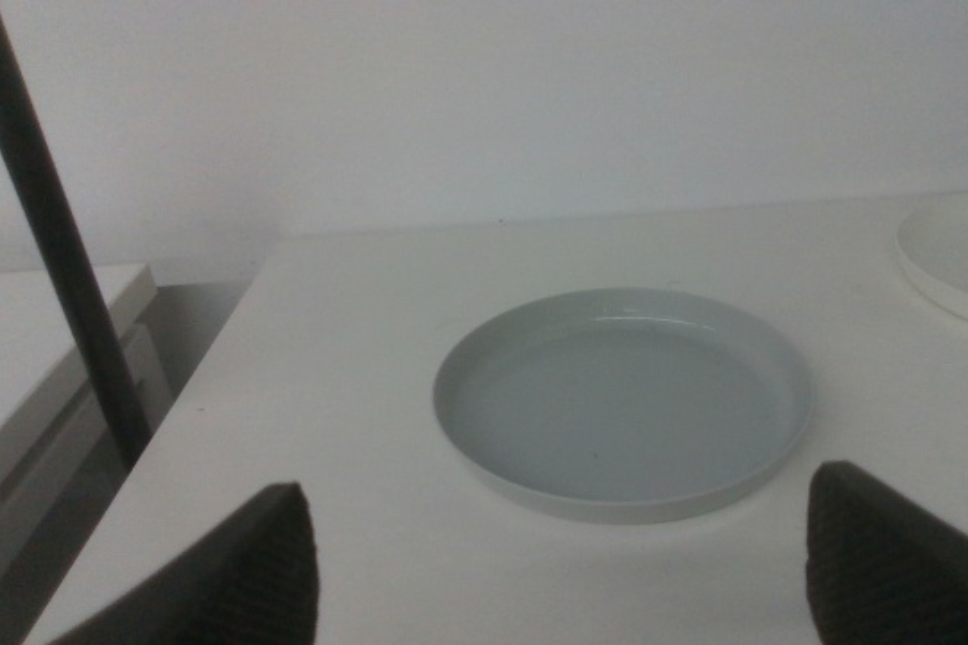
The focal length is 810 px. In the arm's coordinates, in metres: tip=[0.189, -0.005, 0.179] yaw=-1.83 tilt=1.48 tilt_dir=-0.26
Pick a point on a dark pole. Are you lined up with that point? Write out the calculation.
Dark pole: at (52, 233)
Where the gripper would land, going straight down: below the picture
Offset right in the picture ≈ -0.246 m
Offset up in the picture ≈ 0.287 m
Picture right, in the arm's axes = (cos(yaw), sin(yaw)) = (cos(-1.83), sin(-1.83)) = (-0.256, -0.967)
Picture up, in the arm's axes = (-sin(yaw), cos(yaw)) = (0.967, -0.256)
Move = offset right × picture right + offset up × picture up = -0.246 × (-0.256, -0.967) + 0.287 × (0.967, -0.256) = (0.341, 0.164) m
Goal = tip + move = (0.189, -0.005) + (0.341, 0.164) = (0.530, 0.159) m
Distance to move = √(0.341² + 0.164²) = 0.378 m
Lined up (within 0.02 m)? 0.378 ≥ 0.02, so no
